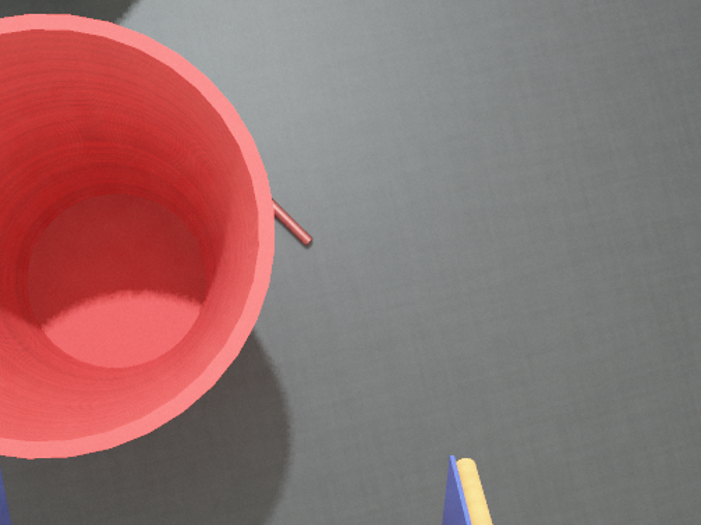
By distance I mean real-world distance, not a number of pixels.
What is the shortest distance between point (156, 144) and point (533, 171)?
0.419 ft

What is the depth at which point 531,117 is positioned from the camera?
27.8cm

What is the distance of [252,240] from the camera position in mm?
167

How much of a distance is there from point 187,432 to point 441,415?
0.08 m

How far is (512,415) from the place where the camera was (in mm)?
265

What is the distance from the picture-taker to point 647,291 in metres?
0.28

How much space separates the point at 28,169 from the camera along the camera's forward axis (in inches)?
8.41

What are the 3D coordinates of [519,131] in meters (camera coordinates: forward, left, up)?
(0.277, -0.055, 0.043)

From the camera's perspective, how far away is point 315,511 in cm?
25.3

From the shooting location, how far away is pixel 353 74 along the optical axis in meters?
0.27

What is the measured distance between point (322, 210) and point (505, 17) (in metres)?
0.09

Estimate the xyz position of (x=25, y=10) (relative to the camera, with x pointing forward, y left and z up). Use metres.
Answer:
(0.258, 0.100, 0.077)

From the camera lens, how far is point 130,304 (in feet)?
0.81
